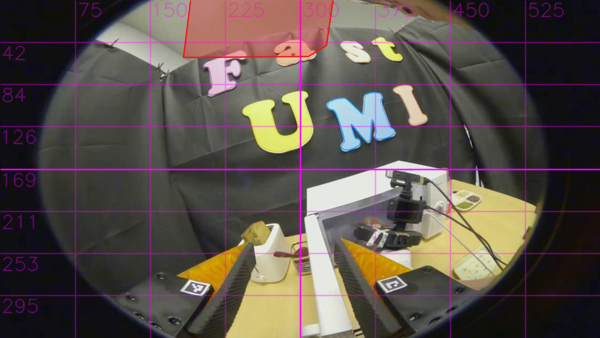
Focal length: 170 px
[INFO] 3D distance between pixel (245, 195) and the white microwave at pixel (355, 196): 54.4 cm
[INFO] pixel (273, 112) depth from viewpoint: 83.7 cm
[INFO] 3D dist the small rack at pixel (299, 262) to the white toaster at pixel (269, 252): 12.1 cm
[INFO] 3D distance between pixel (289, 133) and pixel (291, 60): 55.5 cm
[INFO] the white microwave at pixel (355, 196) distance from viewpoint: 44.7 cm
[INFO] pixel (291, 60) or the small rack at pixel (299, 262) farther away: pixel (291, 60)
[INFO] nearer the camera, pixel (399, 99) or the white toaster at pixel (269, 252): the white toaster at pixel (269, 252)
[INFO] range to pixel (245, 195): 78.9 cm
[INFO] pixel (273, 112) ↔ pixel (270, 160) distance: 28.7 cm
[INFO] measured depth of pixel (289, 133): 84.0 cm
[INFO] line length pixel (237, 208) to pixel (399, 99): 118.9 cm
